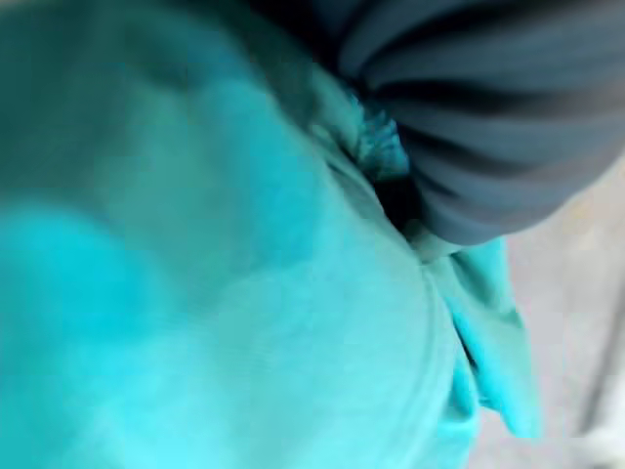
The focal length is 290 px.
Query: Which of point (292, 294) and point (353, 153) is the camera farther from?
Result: Point (353, 153).
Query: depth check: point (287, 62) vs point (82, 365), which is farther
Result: Point (287, 62).
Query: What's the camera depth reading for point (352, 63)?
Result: 6.7 centimeters.
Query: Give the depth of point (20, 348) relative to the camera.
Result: 4.2 centimeters.
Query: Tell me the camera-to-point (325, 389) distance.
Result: 6.5 centimeters.
